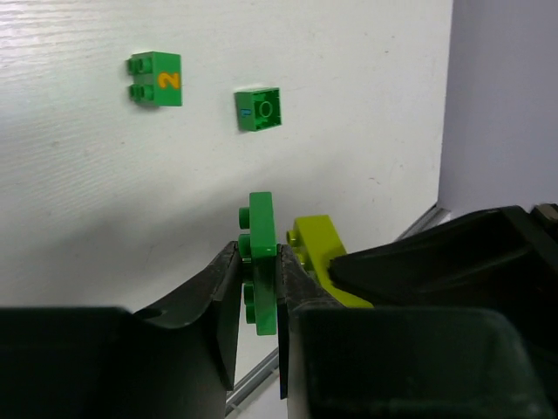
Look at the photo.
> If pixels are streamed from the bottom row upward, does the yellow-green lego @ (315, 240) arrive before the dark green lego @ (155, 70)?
yes
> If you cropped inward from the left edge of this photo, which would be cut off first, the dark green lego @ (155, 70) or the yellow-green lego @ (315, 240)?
the dark green lego
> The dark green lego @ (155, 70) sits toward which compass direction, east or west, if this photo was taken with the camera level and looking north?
west
